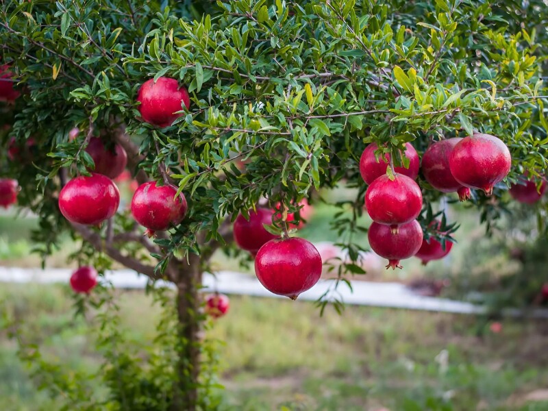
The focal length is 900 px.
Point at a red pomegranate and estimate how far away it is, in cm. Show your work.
Pixel: (288, 266)
Opposite edges: (255, 266), (321, 266)
Span in pixels = 321 − 255 = 66 px
Physical span ≈ 9.0 cm
Distance = focal length × physical span / span in pixels = 900 × 9.0 / 66 = 122.7 cm
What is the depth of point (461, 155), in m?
1.167
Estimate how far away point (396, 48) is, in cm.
123.1
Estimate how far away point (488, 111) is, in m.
1.164
